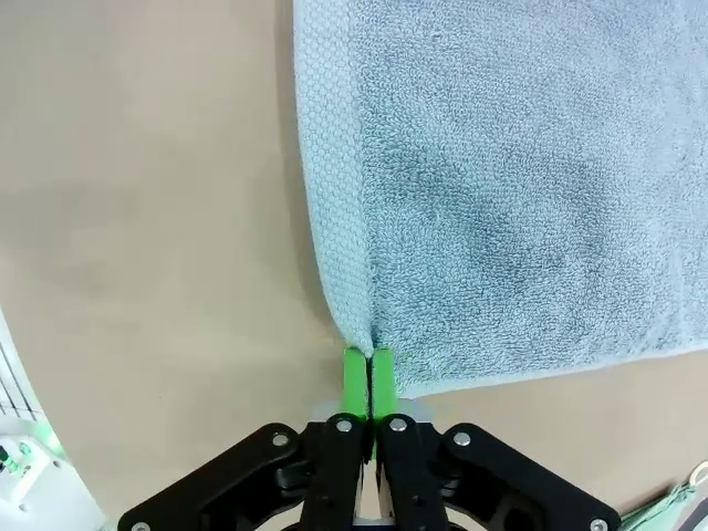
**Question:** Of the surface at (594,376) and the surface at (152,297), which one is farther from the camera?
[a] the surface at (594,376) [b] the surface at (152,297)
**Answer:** a

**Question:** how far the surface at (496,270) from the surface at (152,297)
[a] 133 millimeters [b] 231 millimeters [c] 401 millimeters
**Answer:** a

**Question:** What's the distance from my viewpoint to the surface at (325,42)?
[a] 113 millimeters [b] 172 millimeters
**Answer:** a

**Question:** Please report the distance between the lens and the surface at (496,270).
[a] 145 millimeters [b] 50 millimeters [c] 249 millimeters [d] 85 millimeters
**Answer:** a

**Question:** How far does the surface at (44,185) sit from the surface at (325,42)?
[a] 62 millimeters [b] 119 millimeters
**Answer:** b

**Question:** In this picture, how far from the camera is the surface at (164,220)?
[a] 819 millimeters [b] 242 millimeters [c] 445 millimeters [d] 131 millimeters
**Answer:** d

